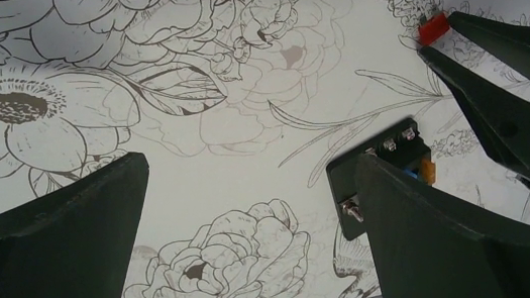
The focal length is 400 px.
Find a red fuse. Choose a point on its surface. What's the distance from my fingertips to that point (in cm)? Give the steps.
Where the fingertips would meet: pixel (238, 161), depth ~ 15.0 cm
Red fuse: pixel (437, 26), depth ~ 23.3 cm
Forward = object depth - fingertip depth = 23.3 - 15.0 = 8.3 cm
Right of the fingertips ~ 11.5 cm
Down from the fingertips ~ -6.9 cm
Total distance = sqrt(forward**2 + right**2 + down**2) = sqrt(8.3**2 + 11.5**2 + (-6.9)**2) = 15.8 cm
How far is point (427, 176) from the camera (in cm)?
26.2
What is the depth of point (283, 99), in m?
0.22
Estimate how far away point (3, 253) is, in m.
0.07
